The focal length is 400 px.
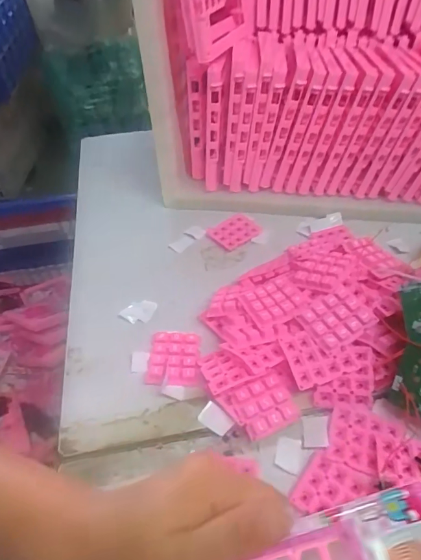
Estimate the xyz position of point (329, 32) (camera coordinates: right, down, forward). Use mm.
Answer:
(163, -340, 547)

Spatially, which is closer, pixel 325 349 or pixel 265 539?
pixel 265 539

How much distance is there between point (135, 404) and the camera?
376 millimetres

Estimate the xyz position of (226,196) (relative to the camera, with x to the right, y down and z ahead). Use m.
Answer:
(0.022, -0.120, 0.578)

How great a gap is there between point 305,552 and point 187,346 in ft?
0.79

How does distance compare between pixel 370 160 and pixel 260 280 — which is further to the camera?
pixel 370 160

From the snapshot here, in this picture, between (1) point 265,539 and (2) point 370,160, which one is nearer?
(1) point 265,539

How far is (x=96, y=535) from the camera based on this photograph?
209 mm

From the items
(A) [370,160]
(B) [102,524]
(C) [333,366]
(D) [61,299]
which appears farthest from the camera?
(D) [61,299]

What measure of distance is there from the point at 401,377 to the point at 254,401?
126 mm

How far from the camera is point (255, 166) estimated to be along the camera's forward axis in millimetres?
552

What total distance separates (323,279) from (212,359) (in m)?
0.13

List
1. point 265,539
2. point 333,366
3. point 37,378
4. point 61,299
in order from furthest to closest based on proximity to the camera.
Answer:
point 61,299 > point 37,378 > point 333,366 > point 265,539

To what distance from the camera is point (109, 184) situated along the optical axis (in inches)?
26.24

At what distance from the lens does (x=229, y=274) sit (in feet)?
1.60

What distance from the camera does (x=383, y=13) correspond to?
0.52 meters

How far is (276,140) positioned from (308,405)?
33.4 centimetres

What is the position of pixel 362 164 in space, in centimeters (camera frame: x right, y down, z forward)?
(20.1, -15.3, 52.8)

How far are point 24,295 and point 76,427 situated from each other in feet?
2.87

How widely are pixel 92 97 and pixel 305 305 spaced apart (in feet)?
5.93

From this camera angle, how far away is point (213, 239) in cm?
53.5

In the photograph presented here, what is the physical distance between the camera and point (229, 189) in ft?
1.91

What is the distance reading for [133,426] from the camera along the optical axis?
14.22 inches
